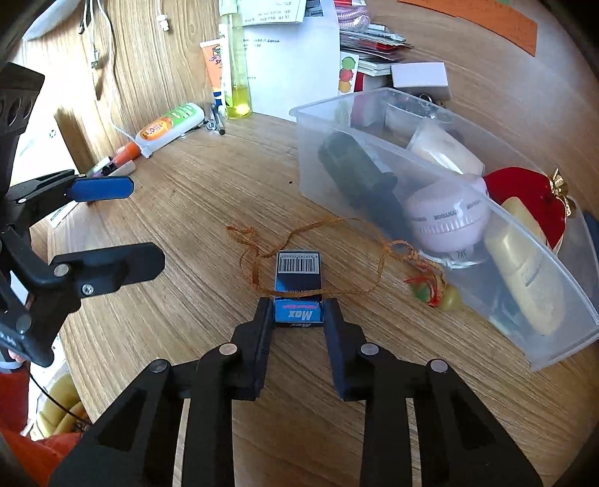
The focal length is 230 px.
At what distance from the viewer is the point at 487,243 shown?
9.1 cm

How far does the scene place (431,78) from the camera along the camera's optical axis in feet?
0.60

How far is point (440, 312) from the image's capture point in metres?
0.12

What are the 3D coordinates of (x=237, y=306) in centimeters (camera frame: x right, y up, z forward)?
(-3.5, -3.4, 13.2)

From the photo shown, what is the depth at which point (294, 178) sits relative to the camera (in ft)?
0.68

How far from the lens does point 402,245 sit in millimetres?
145

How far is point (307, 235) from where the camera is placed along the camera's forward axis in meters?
0.17

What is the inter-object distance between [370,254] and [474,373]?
0.11 meters

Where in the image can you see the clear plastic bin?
[561, 285]

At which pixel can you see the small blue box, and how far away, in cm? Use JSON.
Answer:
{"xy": [298, 279], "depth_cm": 13.4}

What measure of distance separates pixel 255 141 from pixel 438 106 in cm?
21.6

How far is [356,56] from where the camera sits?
18.8 centimetres

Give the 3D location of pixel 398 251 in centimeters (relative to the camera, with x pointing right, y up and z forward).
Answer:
(7.0, -0.1, 14.8)

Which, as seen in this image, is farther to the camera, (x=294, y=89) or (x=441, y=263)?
(x=294, y=89)

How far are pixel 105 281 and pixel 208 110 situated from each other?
1.132 ft

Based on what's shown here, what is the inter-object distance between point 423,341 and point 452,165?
0.409ft

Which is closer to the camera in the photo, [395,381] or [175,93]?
[395,381]

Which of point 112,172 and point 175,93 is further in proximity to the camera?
point 175,93

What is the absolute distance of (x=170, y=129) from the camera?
0.26 metres
